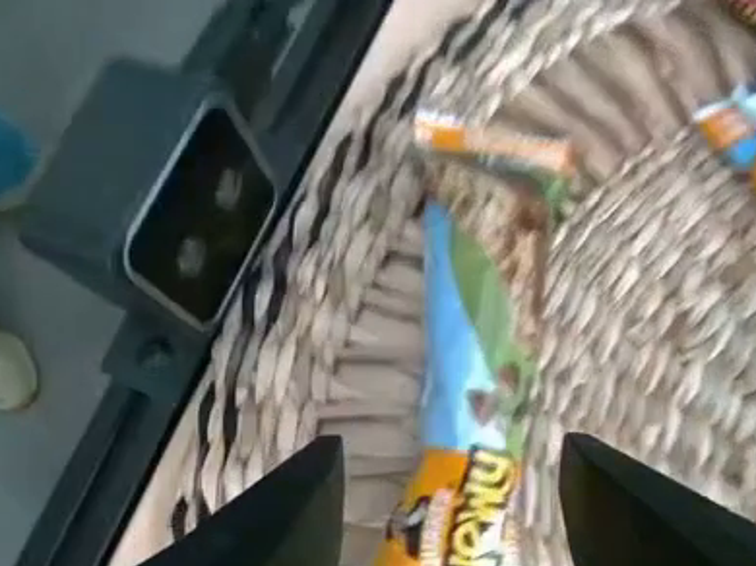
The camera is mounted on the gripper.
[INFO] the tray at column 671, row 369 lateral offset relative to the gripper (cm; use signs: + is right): +5.9
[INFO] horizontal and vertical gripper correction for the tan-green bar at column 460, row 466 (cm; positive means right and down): [+0.4, +1.4]
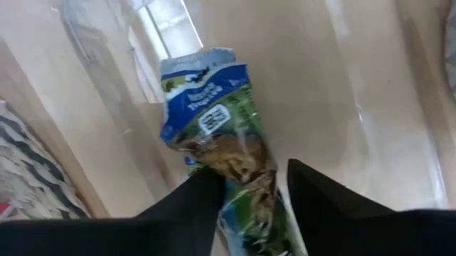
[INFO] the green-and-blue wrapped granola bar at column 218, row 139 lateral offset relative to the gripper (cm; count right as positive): -1.5
